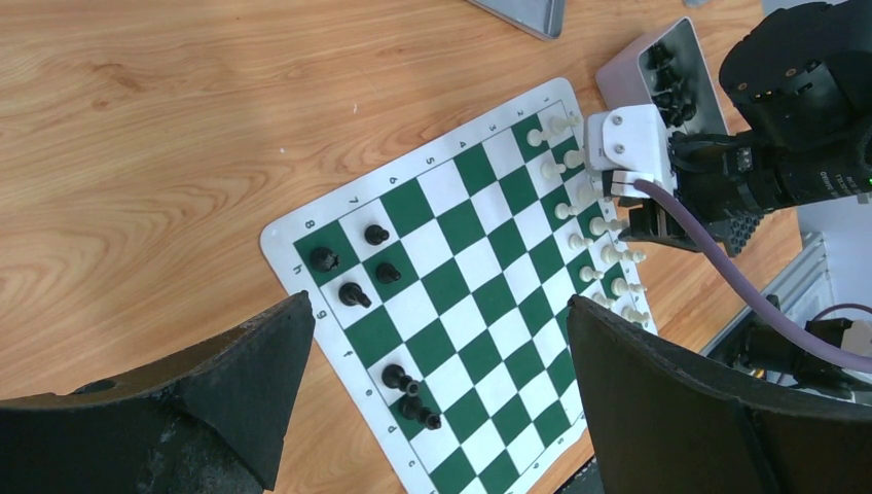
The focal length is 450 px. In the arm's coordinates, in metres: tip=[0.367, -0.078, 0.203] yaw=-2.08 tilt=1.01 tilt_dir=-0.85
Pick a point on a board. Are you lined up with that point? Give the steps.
Board: pixel (464, 323)
Going straight down, the gripper lands at: (309, 281)
Error right in the image ~ 0.134 m
Error up in the image ~ -0.037 m
Image right, in the arm's axes = (cos(yaw), sin(yaw)) = (cos(-2.08), sin(-2.08)) = (-0.487, -0.873)
Image up, in the arm's axes = (-sin(yaw), cos(yaw)) = (0.873, -0.487)
Move = error right * image right + error up * image up = 0.134 * (-0.487, -0.873) + (-0.037) * (0.873, -0.487) = (-0.098, -0.099) m
Goal = tip + move = (0.367, -0.078) + (-0.098, -0.099) = (0.269, -0.177) m
Distance to move = sqrt((-0.098)**2 + (-0.099)**2) = 0.139 m
Lined up (within 0.02 m)? 0.139 >= 0.02, so no
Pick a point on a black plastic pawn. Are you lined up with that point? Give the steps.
Black plastic pawn: pixel (353, 297)
Going straight down, the gripper lands at: (309, 281)
Error right in the image ~ 0.028 m
Error up in the image ~ -0.012 m
Image right, in the arm's axes = (cos(yaw), sin(yaw)) = (cos(-2.08), sin(-2.08)) = (-0.487, -0.873)
Image up, in the arm's axes = (-sin(yaw), cos(yaw)) = (0.873, -0.487)
Move = error right * image right + error up * image up = 0.028 * (-0.487, -0.873) + (-0.012) * (0.873, -0.487) = (-0.024, -0.019) m
Goal = tip + move = (0.367, -0.078) + (-0.024, -0.019) = (0.343, -0.097) m
Distance to move = sqrt((-0.024)**2 + (-0.019)**2) = 0.031 m
Lined up (within 0.02 m)? 0.031 >= 0.02, so no
